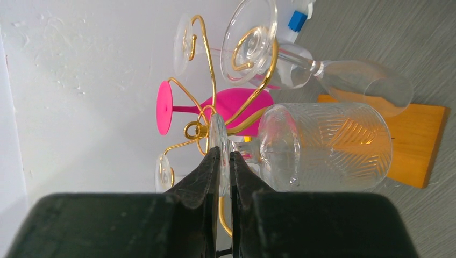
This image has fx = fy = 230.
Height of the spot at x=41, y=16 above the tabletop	52 centimeters
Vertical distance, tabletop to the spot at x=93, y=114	43 centimeters
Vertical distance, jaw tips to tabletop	36 centimeters
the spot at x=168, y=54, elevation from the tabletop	29 centimeters
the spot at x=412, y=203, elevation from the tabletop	0 centimeters
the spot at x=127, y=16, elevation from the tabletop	39 centimeters
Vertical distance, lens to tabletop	43 centimeters
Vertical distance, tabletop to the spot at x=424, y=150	2 centimeters
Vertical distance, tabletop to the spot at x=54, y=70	51 centimeters
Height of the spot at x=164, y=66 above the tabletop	29 centimeters
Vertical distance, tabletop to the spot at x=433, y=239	0 centimeters
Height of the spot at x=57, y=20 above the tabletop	50 centimeters
